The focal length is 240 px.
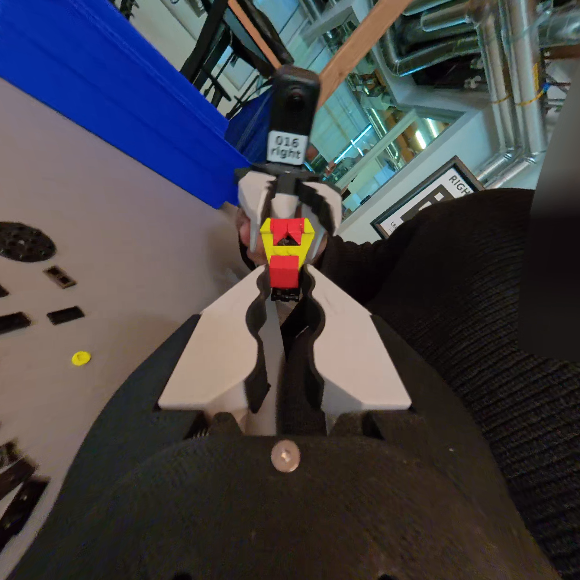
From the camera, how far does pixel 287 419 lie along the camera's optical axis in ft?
0.72

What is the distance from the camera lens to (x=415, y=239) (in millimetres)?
295

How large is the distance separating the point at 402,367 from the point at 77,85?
15.63 inches

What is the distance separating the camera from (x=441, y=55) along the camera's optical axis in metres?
2.57

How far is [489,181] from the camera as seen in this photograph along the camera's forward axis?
259.9cm

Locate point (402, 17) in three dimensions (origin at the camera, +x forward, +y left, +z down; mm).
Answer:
(2748, -1271, -3075)

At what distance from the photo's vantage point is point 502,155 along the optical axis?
2.53 meters

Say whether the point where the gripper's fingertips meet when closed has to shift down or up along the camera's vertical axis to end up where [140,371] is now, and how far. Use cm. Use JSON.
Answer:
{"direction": "down", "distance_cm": 3.9}

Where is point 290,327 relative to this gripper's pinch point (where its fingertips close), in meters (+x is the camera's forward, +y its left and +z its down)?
(0.220, -0.001, 0.072)

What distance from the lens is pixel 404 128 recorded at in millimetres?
3541

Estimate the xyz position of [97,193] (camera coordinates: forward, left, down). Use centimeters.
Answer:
(23.8, 18.9, -9.5)

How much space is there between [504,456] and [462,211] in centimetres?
22.9

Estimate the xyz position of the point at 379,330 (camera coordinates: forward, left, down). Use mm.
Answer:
(88, -32, 15)

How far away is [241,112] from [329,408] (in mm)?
1945

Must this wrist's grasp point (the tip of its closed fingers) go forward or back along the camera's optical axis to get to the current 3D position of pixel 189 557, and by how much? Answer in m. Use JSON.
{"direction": "back", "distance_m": 0.114}

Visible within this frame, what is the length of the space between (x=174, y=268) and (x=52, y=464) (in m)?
0.18

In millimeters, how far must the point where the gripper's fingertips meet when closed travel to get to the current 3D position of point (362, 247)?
274

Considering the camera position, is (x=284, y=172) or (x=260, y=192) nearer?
(x=260, y=192)

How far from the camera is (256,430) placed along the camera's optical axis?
0.20 metres

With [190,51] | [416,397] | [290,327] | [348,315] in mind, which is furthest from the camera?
[190,51]

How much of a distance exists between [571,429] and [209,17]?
5.703 ft

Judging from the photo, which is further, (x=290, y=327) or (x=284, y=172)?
(x=290, y=327)

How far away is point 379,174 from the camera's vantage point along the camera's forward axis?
423.1 centimetres

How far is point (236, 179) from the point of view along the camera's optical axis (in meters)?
0.20

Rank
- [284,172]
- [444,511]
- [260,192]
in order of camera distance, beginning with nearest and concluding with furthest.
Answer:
[444,511] < [260,192] < [284,172]

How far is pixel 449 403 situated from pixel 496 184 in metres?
3.39

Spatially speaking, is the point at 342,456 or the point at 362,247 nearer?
the point at 342,456
